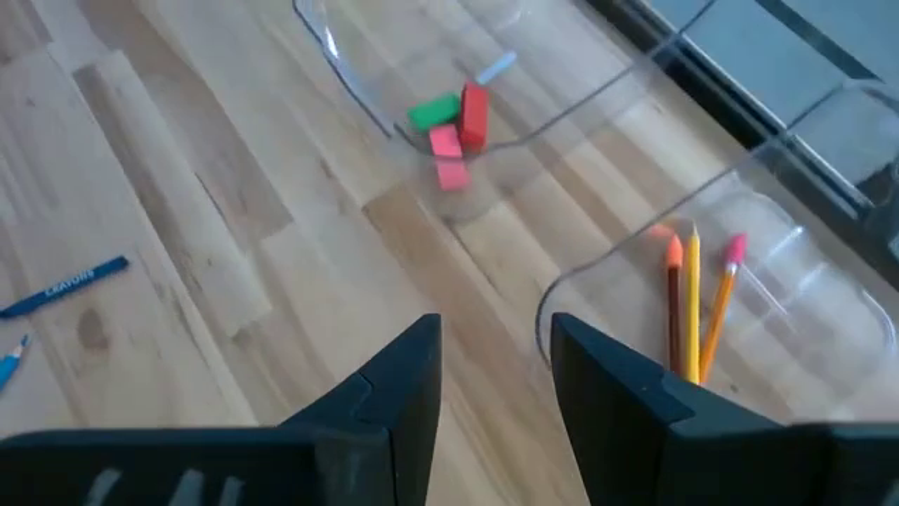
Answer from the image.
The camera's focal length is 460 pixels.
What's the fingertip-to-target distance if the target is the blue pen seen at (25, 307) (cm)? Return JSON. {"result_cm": 36.7}
